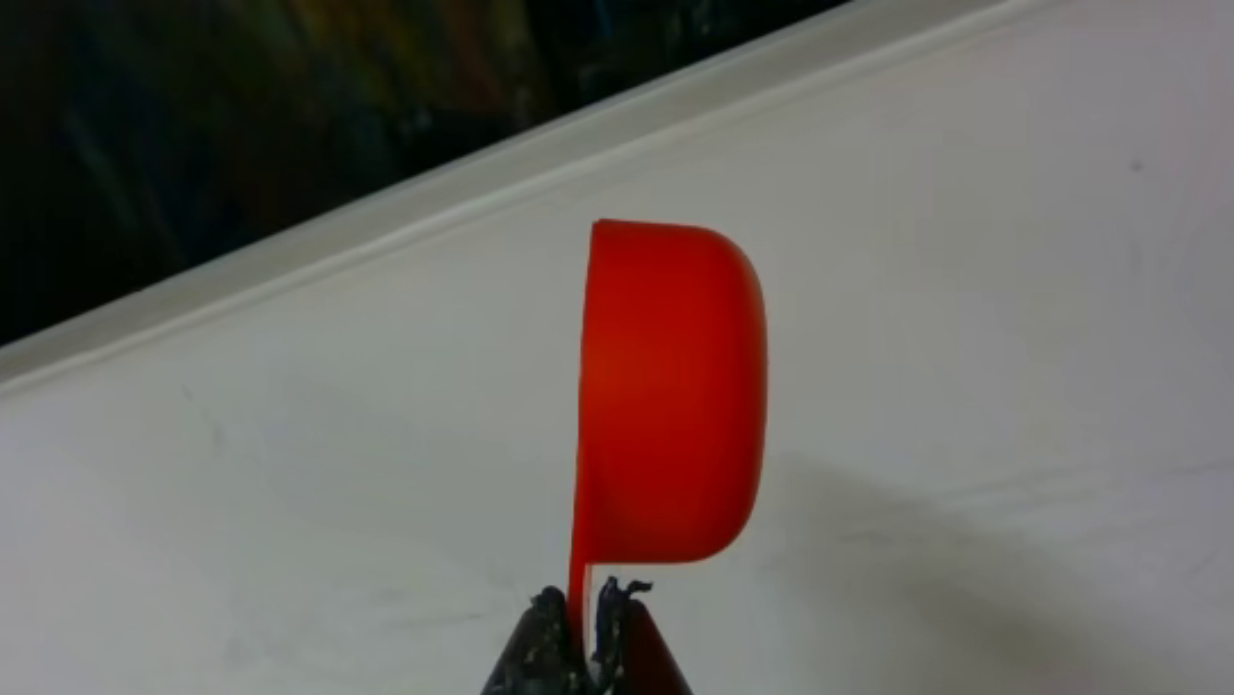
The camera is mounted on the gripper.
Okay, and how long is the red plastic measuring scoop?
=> around 4.7 cm
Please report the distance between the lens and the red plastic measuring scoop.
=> around 9.5 cm
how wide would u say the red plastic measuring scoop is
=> around 2.4 cm
